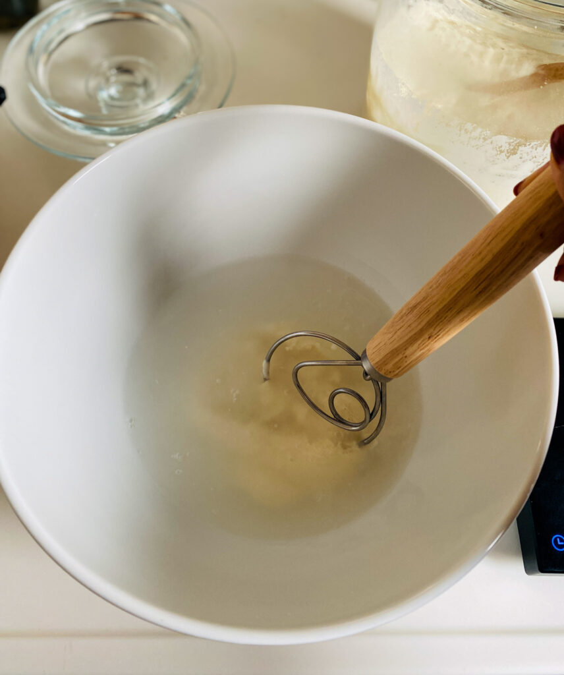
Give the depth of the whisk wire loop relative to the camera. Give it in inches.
19.8
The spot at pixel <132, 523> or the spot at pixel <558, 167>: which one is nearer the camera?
spot at pixel <558, 167>
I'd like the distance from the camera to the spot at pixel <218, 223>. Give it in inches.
21.0
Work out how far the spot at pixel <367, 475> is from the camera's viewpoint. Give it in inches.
19.8
